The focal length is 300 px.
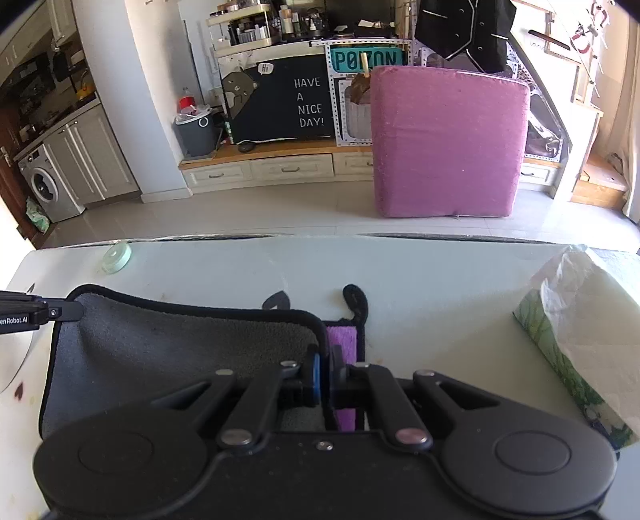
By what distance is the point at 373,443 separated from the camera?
0.180ft

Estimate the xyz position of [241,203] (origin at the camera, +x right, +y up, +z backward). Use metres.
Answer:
(-0.509, 0.436, -1.674)

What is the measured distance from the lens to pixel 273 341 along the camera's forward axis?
163 mm

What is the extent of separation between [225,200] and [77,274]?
147.0 centimetres

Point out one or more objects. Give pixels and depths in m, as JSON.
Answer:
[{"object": "tissue pack", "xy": [580, 332], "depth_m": 0.151}]

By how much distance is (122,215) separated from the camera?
1843 mm

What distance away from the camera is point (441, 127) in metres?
1.102

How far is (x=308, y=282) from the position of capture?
288 mm

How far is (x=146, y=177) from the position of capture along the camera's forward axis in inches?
67.53

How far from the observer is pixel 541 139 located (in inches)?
49.24

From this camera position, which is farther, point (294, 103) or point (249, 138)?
point (249, 138)

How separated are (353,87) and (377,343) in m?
1.350

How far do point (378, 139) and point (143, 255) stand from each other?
1.138 metres

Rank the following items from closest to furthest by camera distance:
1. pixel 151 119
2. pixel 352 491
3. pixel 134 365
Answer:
pixel 352 491, pixel 134 365, pixel 151 119

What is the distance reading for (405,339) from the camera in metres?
0.239

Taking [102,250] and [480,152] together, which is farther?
[480,152]

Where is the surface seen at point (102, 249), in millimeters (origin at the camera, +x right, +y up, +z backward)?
(-360, 45, -374)

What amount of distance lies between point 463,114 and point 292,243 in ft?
3.819
